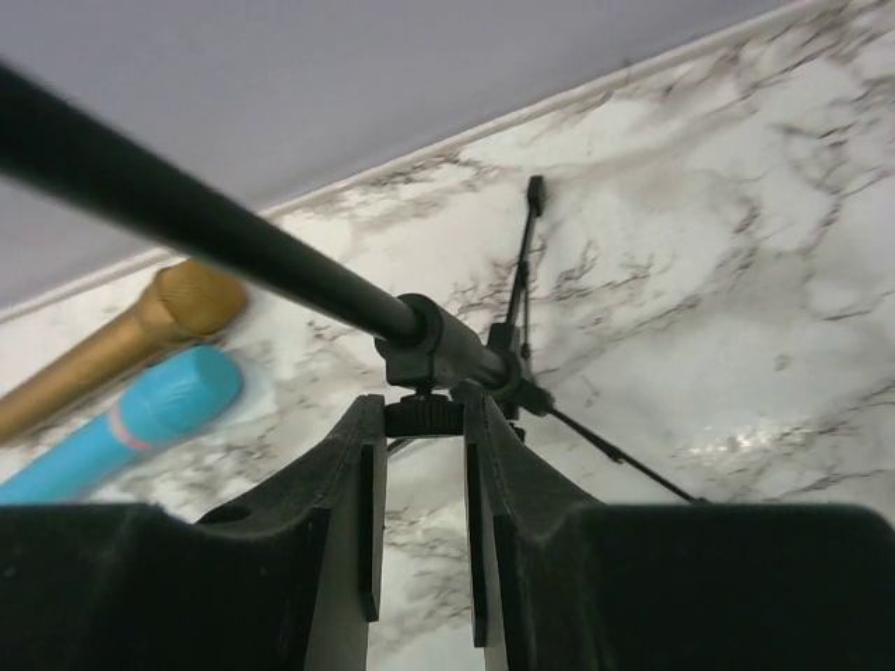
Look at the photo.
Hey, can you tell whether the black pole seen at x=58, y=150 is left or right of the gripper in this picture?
Left
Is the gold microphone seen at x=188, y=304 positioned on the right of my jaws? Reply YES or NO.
NO
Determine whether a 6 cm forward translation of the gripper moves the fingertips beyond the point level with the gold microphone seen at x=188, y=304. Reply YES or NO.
NO
